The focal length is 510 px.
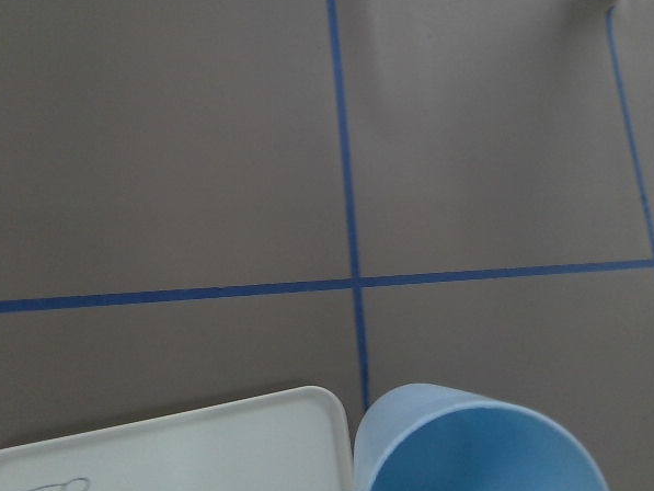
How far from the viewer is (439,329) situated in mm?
543

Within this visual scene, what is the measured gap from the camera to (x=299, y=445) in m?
0.470

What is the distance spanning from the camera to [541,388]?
0.570m

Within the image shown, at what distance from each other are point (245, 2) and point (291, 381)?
0.397m

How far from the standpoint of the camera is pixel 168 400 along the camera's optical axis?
444mm

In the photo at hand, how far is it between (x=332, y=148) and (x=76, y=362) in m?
0.319

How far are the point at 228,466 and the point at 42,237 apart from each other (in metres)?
0.257

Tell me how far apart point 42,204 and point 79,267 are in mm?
64

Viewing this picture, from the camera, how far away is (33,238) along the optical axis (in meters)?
0.435

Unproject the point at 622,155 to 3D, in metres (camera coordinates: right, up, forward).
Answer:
(0.394, 0.120, 0.680)

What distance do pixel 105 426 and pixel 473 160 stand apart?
47.1 centimetres

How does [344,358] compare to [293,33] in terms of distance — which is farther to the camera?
[293,33]

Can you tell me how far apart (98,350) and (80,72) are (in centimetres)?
25.6

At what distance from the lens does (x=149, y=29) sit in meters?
0.504

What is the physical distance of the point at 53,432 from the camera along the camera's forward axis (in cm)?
41.2

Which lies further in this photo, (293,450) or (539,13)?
(539,13)

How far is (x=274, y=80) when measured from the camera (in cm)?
53.7

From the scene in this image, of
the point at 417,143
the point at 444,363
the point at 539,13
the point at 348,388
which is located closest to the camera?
the point at 348,388

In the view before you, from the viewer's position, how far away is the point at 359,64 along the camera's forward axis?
575 millimetres

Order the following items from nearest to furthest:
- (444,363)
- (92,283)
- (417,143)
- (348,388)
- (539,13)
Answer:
(92,283) → (348,388) → (444,363) → (417,143) → (539,13)

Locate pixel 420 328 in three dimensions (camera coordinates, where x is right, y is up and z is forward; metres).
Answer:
(0.098, -0.087, 0.536)

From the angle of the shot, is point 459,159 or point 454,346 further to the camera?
point 459,159

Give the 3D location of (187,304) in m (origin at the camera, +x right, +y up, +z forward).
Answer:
(-0.127, -0.054, 0.466)
